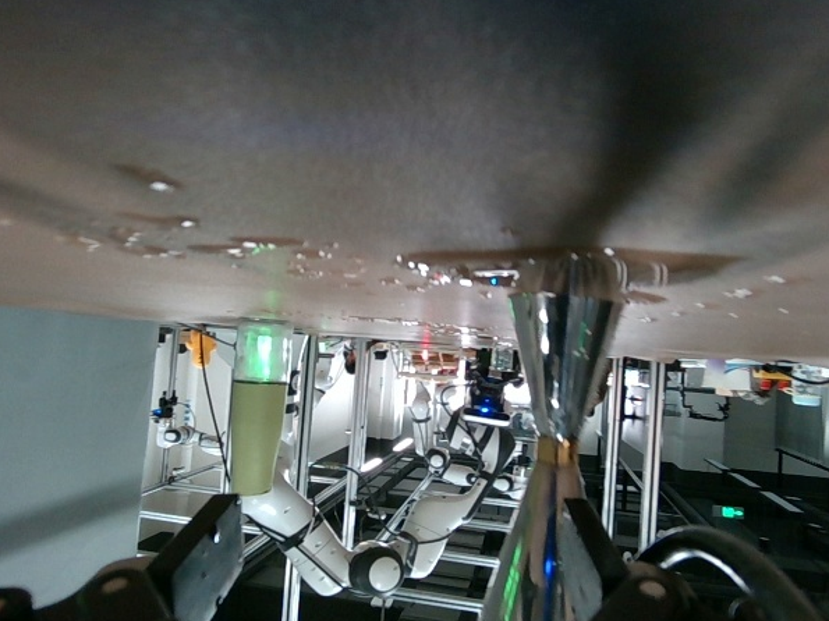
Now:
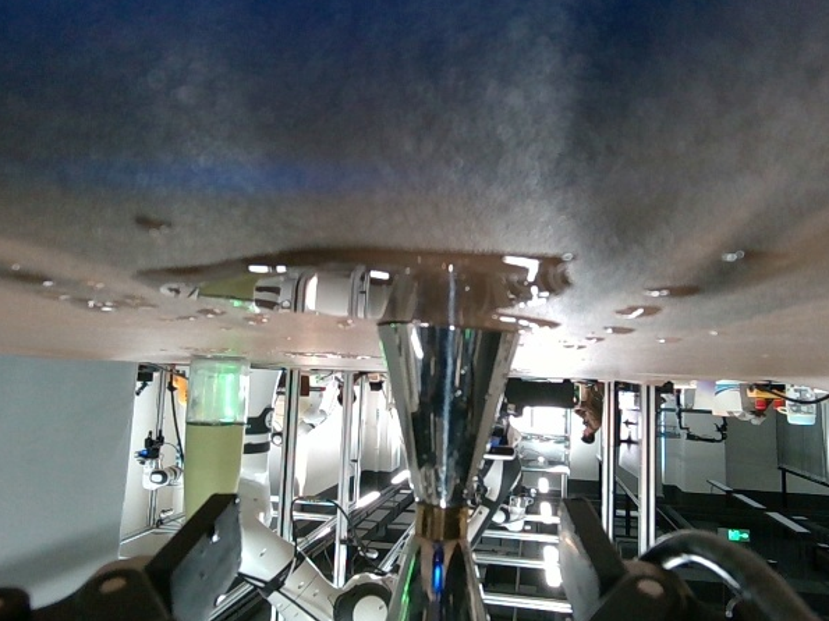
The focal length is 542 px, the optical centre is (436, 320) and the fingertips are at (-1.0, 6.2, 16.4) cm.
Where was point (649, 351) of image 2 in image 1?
[708, 326]
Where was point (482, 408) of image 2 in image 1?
[593, 365]
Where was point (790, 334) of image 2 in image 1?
out of view
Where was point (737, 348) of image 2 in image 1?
[786, 325]
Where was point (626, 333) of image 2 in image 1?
[711, 308]
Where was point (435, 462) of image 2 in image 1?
[560, 405]
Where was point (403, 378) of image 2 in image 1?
[531, 338]
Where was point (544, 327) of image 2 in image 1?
[645, 302]
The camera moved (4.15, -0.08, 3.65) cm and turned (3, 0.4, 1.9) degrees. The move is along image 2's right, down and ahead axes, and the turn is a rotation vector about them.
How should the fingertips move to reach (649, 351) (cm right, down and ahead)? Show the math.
Match in image 1: (708, 326)
Lens distortion: small
Without the rotation = (708, 326) rotated by (-3, -0.4, -1.9) degrees = (704, 345)
Disparity in x = 704 - 649 = 55 px
Pixels from centre = 704 - 436 = 268 px
Depth = (focal length · move right - pixels from centre · move ahead) / disparity = (542 · 4.15 - 268 · 3.65) / 55 = (2249.3 - 978.2) / 55 = 1271.1 / 55 = 23.1 cm
Right of the camera = (x - centre x) · depth / focal length = (649 - 436) · 23.1 / 542 = 9.1 cm
Down from the camera = (y - centre y) · depth / focal length = (351 - 320) · 23.1 / 542 = 1.3 cm
From the fingertips = (right, down, depth) - fingertips = (9.1, 1.3, 23.1) - (-1.0, 6.2, 16.4) = (10.1, -4.9, 6.7) cm
Between the fingers? no
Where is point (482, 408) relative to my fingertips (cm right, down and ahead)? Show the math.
Match in image 1: (593, 365)
Lens distortion: small
Without the rotation = (593, 365) rotated by (-3, -0.4, -1.9) degrees = (592, 388)
Disparity in x = 592 - 482 = 110 px
Pixels from centre = 592 - 436 = 156 px
Depth = (focal length · move right - pixels from centre · move ahead) / disparity = (542 · 4.15 - 156 · 3.65) / 110 = (2249.3 - 569.4) / 110 = 1679.9 / 110 = 15.3 cm
Right of the camera = (x - centre x) · depth / focal length = (482 - 436) · 15.3 / 542 = 1.3 cm
Down from the camera = (y - centre y) · depth / focal length = (408 - 320) · 15.3 / 542 = 2.5 cm
From the fingertips = (right, down, depth) - fingertips = (1.3, 2.5, 15.3) - (-1.0, 6.2, 16.4) = (2.3, -3.7, -1.1) cm
Between the fingers? no
